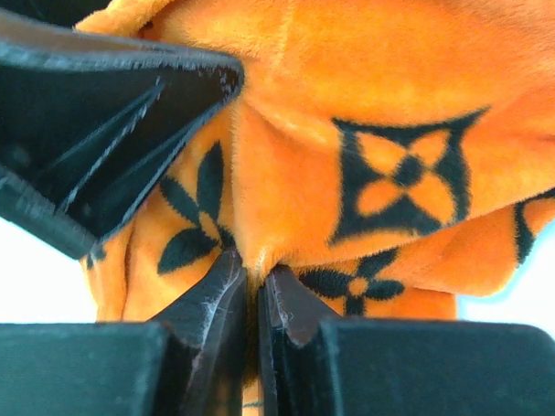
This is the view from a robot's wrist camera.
Between pixel (x=495, y=16) and pixel (x=434, y=348), which is at greater depth? Use a full sentence. Comparing pixel (x=495, y=16) with pixel (x=434, y=348), the object at greater depth is pixel (x=495, y=16).
Find the depth of pixel (x=98, y=405). Use a full sentence. The range from the camera to pixel (x=98, y=405) is 30 mm.
the camera and pixel (x=187, y=326) less than 100 mm apart? True or false? True.
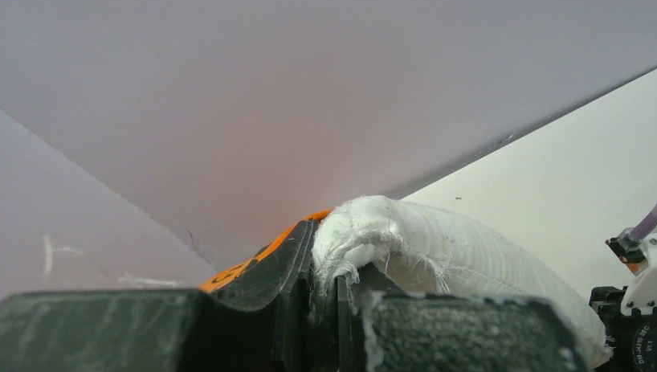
Find the depth of pixel (x=37, y=103). Use a full sentence. The range from the camera to pixel (x=37, y=103) is 544 mm.
the camera and pixel (x=25, y=186) less than 210 mm apart? True or false? False.
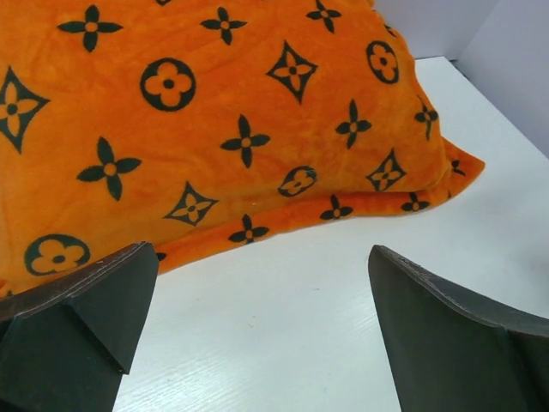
Find the depth of pixel (x=432, y=43). Use a full sentence. The range from the camera to pixel (x=432, y=43) is 835 mm.
the camera and pixel (x=412, y=151) less than 920 mm apart? True or false? True.
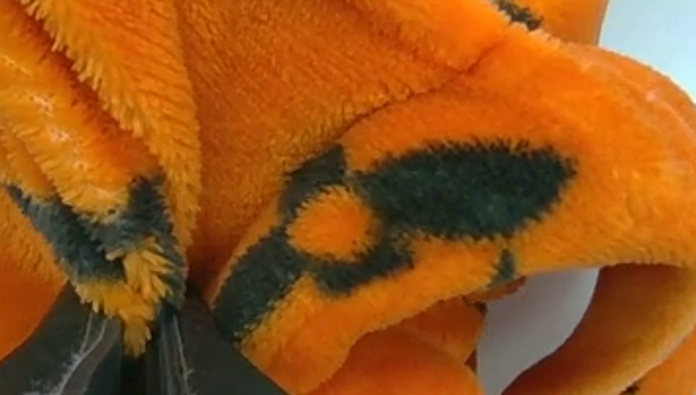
Find the depth of pixel (x=12, y=317). Use a full sentence. The range from the camera to pixel (x=12, y=317) is 142 mm.
the camera and pixel (x=563, y=63) less than 220 mm apart? True or false? True.
